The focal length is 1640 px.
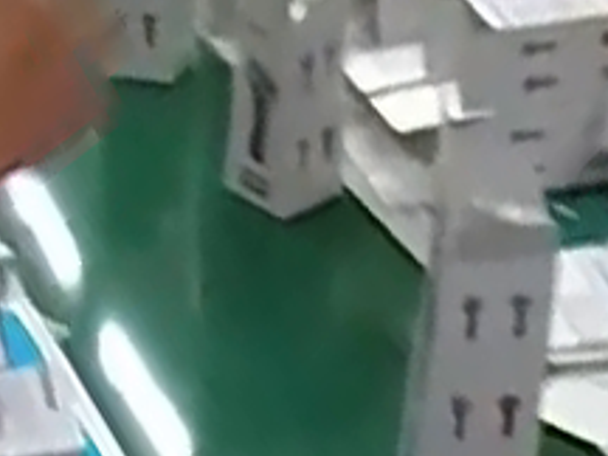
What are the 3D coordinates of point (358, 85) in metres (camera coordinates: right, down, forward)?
(0.047, -0.123, 1.432)

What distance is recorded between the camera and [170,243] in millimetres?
1824

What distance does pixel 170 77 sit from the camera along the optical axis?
1.596 m

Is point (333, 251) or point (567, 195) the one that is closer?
point (567, 195)

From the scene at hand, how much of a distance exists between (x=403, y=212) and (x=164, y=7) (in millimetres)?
329

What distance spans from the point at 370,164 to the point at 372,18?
163 mm

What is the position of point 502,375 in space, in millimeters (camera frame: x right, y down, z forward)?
(119, 89, 1005)

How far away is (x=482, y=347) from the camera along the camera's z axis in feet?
3.262

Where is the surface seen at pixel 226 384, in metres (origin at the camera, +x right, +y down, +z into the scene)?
(-0.095, 0.193, 2.023)

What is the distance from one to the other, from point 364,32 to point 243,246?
416 mm

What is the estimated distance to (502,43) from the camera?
4.498ft

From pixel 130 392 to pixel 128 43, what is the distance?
1.575ft

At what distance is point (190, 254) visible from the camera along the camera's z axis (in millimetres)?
1852

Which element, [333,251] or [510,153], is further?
[333,251]

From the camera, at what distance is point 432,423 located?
1029 mm

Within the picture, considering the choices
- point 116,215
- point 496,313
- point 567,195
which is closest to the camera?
point 496,313

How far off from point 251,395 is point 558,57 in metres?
0.837

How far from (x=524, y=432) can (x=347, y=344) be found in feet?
3.377

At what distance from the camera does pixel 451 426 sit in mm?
1020

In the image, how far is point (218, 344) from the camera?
1.968m

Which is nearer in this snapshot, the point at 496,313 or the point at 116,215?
the point at 496,313

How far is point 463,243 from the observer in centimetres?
97.2

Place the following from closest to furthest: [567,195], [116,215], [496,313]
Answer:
1. [496,313]
2. [567,195]
3. [116,215]
